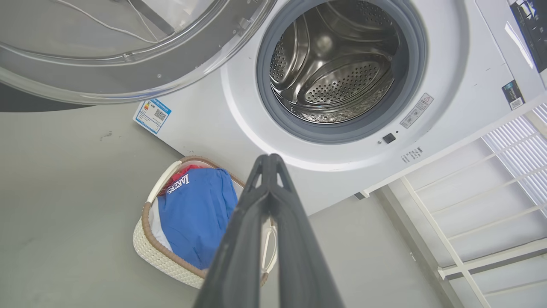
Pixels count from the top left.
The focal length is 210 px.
Pixel x=104, y=147 vs pixel x=453, y=57: how much deeper into the scene is the first? Answer: Around 13.6 cm.
As seen in the photo, which lies farther from the camera: pixel x=470, y=291 or pixel x=466, y=57? Answer: Pixel x=470, y=291.
I'm wondering how far pixel x=453, y=57 is from pixel x=104, y=147. Answer: Around 79.0 cm.
closer to camera: pixel x=382, y=39 or pixel x=184, y=162? Answer: Pixel x=184, y=162.
